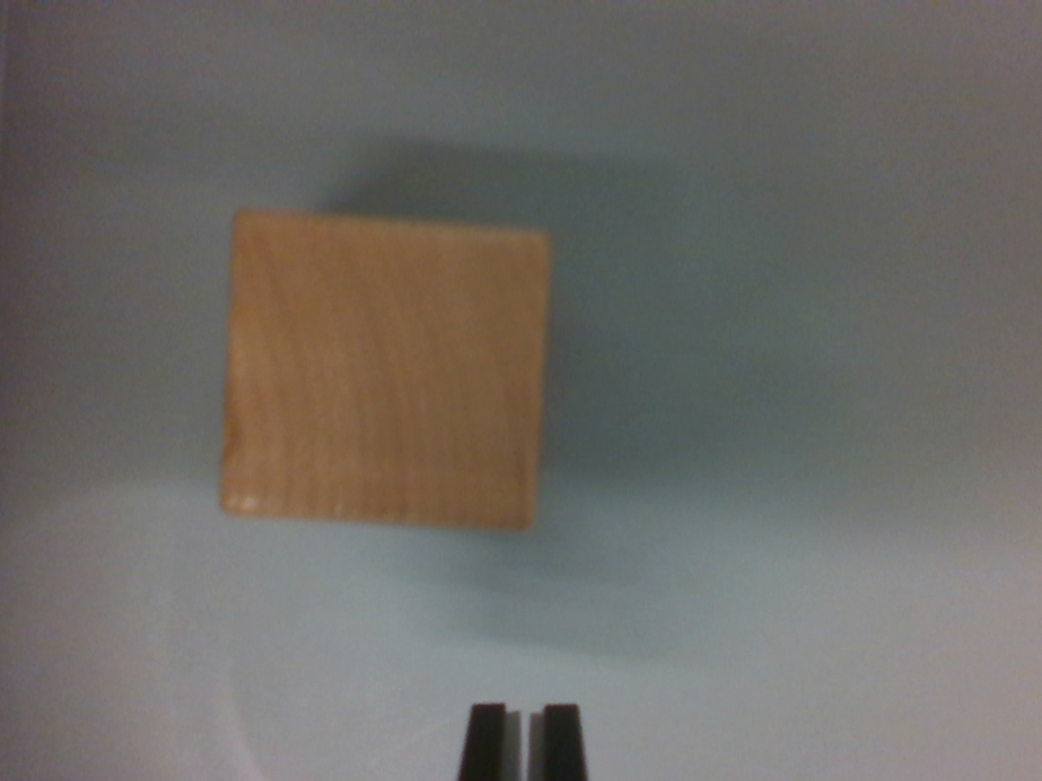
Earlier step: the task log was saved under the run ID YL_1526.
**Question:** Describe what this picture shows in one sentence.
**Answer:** A square wooden block with visible grain sits on a plain grey surface, with the dark tips of a gripper at the bottom edge.

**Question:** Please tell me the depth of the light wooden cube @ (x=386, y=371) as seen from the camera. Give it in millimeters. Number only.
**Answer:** 137

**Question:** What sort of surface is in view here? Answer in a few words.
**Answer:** A smooth, plain grey surface

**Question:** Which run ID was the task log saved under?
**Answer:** The task log was saved under the run ID YL_1526.

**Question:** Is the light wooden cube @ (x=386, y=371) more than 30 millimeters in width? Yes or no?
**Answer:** Yes.

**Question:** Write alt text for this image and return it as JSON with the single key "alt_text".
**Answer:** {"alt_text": "Wooden block on a smooth grey surface, seen from above, with dark gripper tips at the bottom edge"}

